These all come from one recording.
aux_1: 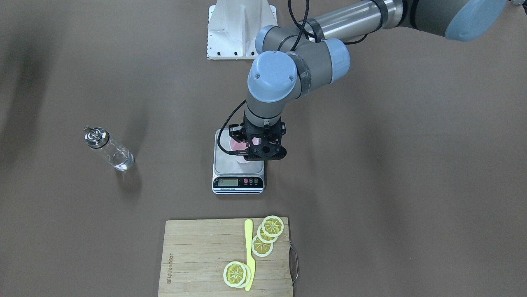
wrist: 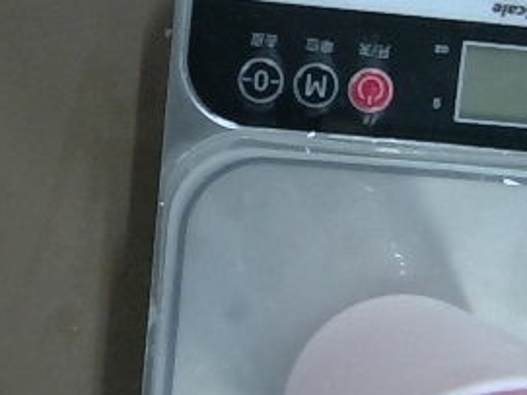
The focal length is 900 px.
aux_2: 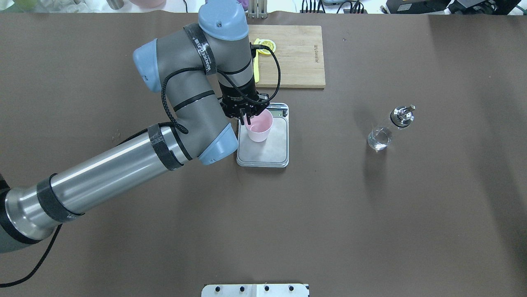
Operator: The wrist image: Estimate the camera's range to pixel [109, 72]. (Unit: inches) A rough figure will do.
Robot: About 10 in
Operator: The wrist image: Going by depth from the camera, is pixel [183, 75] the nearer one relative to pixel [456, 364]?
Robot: No
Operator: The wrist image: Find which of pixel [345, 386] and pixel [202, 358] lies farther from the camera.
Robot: Pixel [202, 358]
